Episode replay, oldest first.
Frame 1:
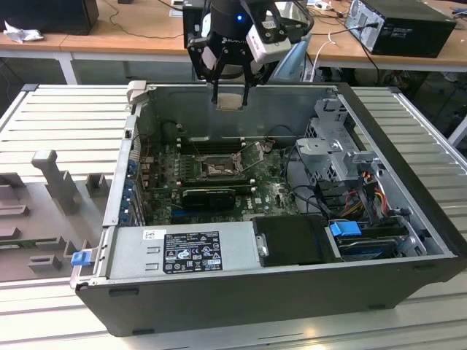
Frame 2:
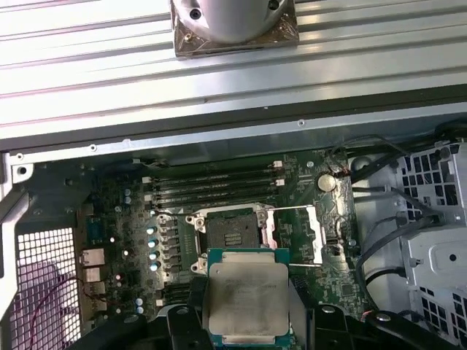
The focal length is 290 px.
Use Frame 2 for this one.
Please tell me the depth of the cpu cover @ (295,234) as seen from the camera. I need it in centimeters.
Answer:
32.9 centimeters.
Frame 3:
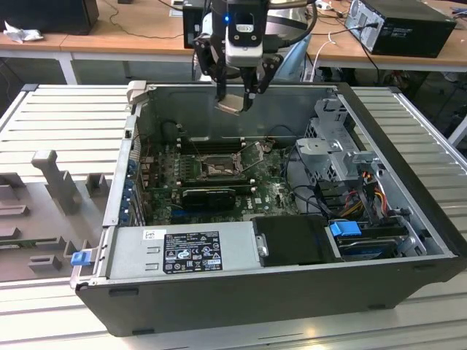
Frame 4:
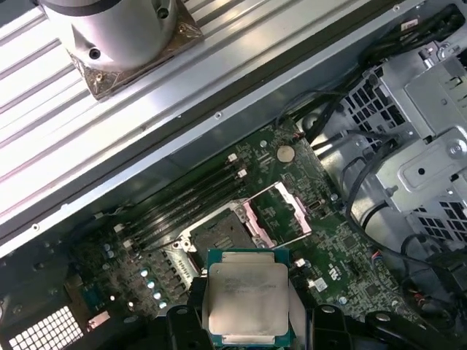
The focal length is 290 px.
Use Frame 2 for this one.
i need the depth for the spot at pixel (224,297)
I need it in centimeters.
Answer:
15.5 centimeters.
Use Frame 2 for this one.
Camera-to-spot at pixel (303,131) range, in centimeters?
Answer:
19.5 centimeters.
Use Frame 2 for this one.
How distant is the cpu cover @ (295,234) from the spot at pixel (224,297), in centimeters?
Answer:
19.0 centimeters.
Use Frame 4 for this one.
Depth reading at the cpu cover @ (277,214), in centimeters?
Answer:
32.9 centimeters.
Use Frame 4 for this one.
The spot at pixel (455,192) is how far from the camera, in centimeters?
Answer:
25.0 centimeters.
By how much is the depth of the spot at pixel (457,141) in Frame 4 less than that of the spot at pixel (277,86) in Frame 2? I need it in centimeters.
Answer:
11.9 centimeters.
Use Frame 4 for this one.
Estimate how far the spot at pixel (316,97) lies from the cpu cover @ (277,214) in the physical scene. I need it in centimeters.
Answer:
14.9 centimeters.
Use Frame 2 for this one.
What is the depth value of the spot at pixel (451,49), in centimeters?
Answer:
35.8 centimeters.
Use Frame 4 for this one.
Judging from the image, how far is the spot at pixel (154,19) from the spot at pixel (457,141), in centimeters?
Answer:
32.5 centimeters.
